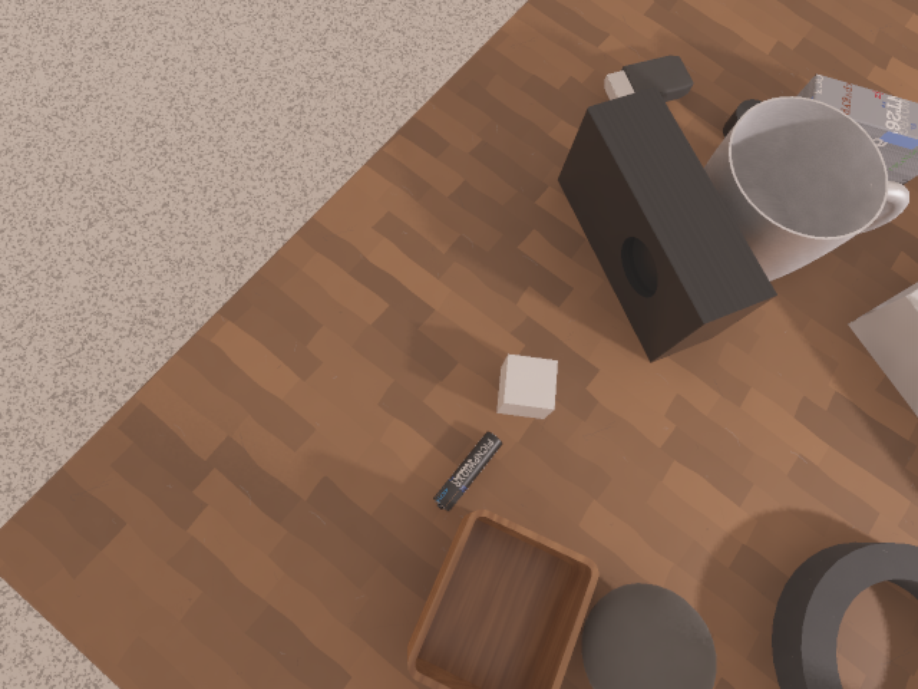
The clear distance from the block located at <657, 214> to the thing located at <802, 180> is 0.7cm.
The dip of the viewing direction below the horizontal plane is 72 degrees.
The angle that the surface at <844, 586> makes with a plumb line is 90 degrees.
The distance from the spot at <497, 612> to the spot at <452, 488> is 6.1cm.
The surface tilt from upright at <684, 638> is 65 degrees.
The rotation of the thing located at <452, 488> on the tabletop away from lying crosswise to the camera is 51 degrees.
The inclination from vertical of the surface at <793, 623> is 0 degrees.
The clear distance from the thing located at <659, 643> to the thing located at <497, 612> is 0.5cm.
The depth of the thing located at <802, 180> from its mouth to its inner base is 6.6cm.
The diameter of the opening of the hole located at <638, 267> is 3.3cm.
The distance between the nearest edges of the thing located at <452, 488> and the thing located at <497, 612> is 0.7cm.
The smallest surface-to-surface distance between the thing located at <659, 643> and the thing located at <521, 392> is 8.6cm.
